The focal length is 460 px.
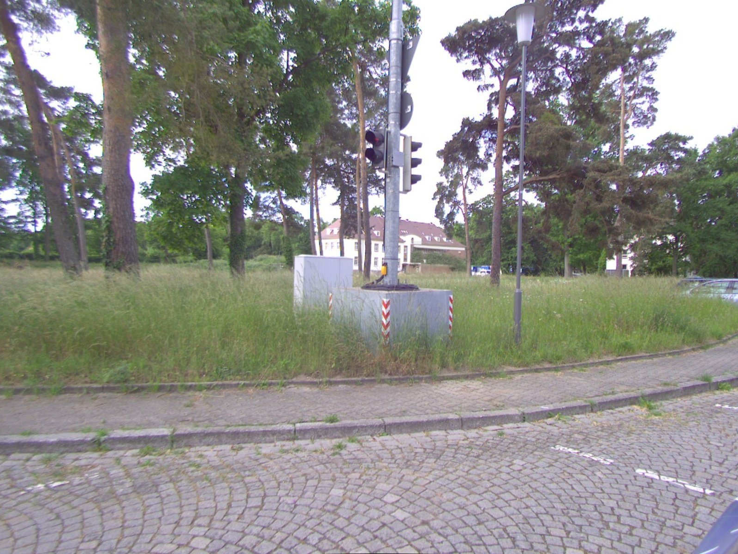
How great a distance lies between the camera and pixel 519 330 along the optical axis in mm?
7166

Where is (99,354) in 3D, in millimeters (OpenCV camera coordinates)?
(-3334, 926, 5783)

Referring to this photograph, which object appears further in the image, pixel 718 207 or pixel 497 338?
pixel 718 207

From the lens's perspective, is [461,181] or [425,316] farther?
[461,181]

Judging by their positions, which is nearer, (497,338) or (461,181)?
(497,338)

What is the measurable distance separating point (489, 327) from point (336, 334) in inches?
99.5

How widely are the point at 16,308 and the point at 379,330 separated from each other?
4.63 metres

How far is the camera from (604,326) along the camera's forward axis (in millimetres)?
8473

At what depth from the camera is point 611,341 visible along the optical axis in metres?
8.01

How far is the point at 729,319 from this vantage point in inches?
429

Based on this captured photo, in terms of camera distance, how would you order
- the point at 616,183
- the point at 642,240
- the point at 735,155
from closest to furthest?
the point at 616,183
the point at 642,240
the point at 735,155

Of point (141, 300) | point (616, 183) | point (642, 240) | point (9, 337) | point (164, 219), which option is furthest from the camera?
point (642, 240)

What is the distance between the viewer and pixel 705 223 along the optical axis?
76834 millimetres

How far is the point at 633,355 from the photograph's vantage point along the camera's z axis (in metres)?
7.64

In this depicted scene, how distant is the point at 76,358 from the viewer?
18.3 ft

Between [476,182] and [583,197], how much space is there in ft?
190

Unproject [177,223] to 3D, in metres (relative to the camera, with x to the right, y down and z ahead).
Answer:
(-7.77, -2.10, 18.88)

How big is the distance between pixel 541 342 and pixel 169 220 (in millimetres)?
15037

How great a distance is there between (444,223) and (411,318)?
220 feet

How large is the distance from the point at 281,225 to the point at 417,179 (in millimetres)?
56593

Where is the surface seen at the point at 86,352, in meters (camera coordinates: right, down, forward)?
(-3.47, 0.89, 5.75)

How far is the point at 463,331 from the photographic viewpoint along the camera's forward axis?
679 cm

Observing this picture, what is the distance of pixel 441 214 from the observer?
70.7m
